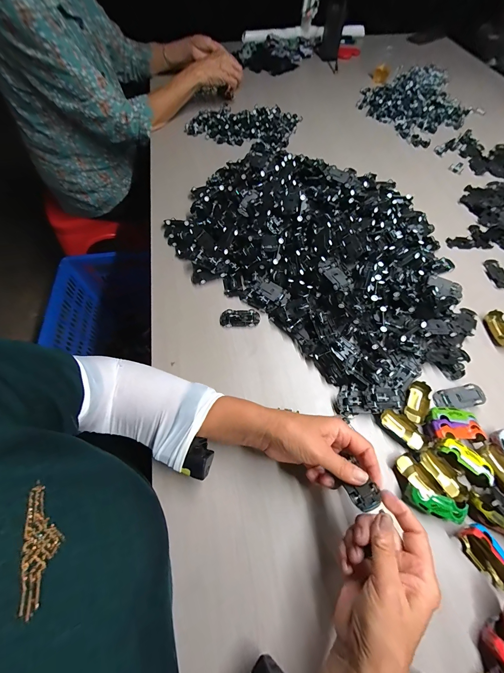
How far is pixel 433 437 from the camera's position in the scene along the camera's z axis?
0.36 m

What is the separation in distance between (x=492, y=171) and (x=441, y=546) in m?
0.82

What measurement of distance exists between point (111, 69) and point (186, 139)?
27.28 inches

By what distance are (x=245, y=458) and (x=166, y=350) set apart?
0.25m

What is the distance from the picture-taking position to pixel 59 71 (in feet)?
2.48

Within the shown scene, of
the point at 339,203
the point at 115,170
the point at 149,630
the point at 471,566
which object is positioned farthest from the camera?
the point at 115,170

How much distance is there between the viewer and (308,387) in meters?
0.41

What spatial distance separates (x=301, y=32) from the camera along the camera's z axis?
3.559ft

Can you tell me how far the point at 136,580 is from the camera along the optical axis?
0.20m

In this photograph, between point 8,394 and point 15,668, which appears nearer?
point 15,668

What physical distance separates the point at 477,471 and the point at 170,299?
1.787 feet

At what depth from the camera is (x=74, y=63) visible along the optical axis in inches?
29.18

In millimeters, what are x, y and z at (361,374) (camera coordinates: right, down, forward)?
(161, 55, 394)

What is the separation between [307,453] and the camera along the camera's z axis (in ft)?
0.93

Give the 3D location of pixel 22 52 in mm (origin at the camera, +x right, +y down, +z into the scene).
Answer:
(-604, -747, 706)

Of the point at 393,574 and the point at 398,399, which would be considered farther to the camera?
the point at 398,399

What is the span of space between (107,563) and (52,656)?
4.5 cm

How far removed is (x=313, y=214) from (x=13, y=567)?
56.6cm

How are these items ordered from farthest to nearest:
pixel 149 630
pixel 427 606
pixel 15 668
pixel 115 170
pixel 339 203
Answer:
pixel 115 170 → pixel 339 203 → pixel 427 606 → pixel 149 630 → pixel 15 668

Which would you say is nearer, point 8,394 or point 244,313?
point 8,394

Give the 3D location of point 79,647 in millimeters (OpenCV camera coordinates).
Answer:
(-102, 184, 159)

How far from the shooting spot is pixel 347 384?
0.41m

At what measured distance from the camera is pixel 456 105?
81.4cm
